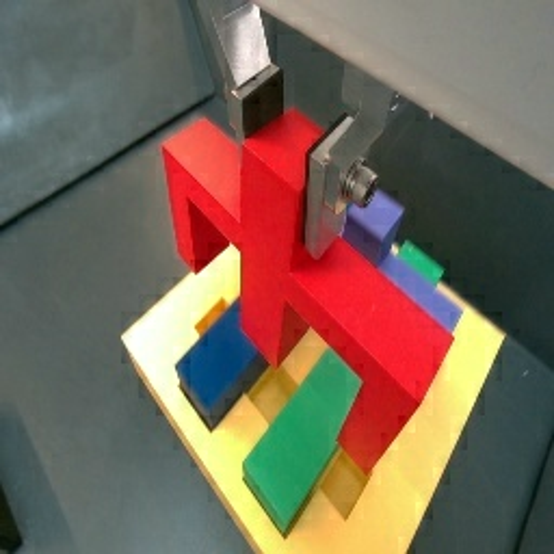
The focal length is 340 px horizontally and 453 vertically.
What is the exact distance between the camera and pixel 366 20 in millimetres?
66

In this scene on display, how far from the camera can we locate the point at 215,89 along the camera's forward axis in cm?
54.0

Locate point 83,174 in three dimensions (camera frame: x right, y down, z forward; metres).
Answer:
(-0.246, -0.101, 0.439)

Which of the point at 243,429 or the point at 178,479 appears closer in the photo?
the point at 243,429

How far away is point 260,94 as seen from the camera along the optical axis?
0.125 m

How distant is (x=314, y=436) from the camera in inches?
8.57

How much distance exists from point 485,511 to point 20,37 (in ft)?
2.031

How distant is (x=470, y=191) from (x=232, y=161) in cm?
27.3

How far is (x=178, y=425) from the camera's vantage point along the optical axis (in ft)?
0.807

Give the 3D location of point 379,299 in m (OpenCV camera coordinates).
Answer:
(0.044, 0.007, 0.137)

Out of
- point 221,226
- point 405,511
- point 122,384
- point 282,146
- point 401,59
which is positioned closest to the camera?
point 401,59

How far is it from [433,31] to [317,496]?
219 millimetres

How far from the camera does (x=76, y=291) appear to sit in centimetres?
36.1

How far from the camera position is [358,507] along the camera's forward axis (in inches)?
8.77

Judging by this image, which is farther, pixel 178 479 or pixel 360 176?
pixel 178 479

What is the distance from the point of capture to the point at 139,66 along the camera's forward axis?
0.480 metres

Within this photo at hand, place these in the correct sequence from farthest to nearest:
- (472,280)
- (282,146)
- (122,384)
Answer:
1. (472,280)
2. (122,384)
3. (282,146)

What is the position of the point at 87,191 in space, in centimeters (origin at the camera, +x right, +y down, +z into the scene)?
(-23.6, -8.3, 43.3)

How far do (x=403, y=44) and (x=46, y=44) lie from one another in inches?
20.07

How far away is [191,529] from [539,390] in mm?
336

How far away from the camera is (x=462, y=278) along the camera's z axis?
0.371 meters

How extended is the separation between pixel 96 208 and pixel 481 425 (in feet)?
1.501

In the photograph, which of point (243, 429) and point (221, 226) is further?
point (243, 429)
